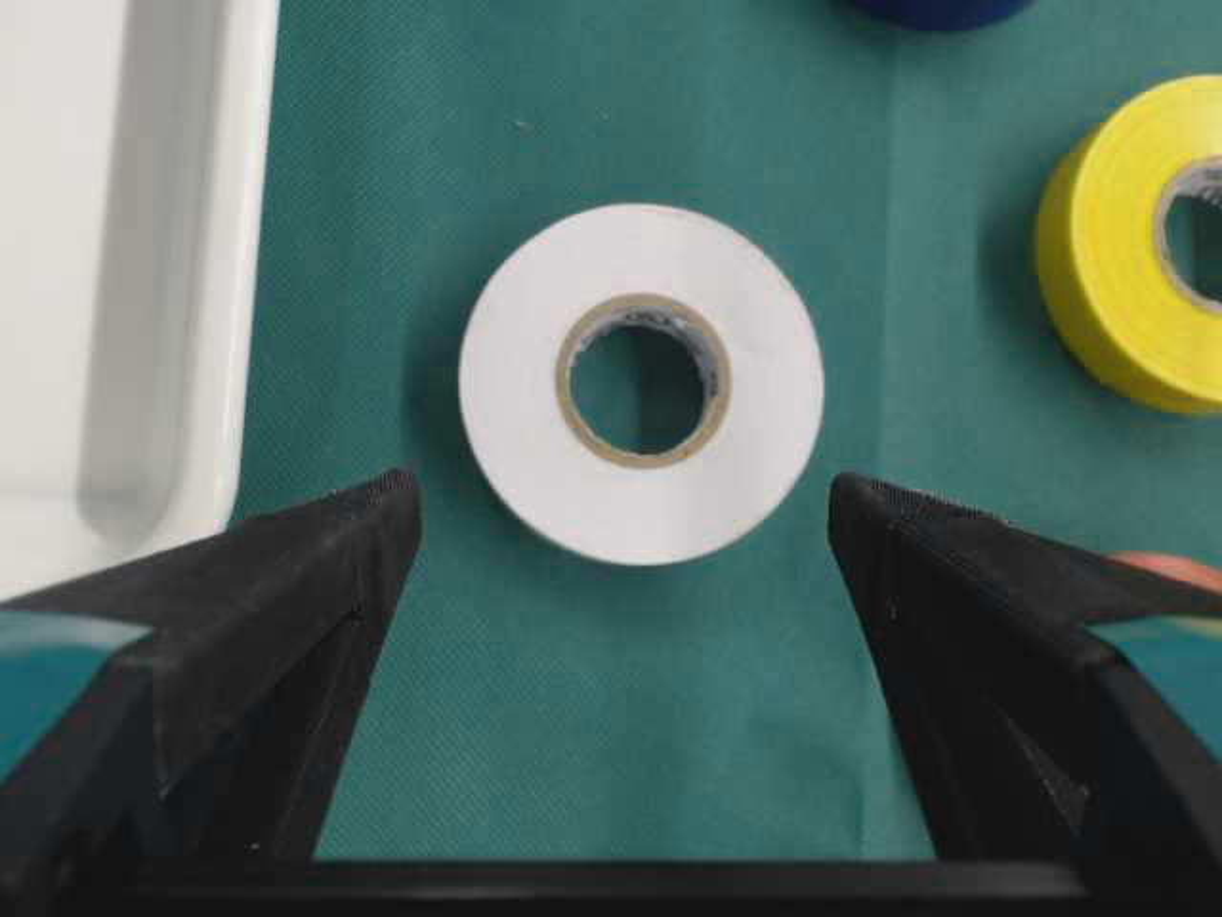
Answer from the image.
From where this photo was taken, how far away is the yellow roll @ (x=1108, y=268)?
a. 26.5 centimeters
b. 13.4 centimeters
a
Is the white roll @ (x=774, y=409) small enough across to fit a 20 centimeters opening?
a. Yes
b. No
a
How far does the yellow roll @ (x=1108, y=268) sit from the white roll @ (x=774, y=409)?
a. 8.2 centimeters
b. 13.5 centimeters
a
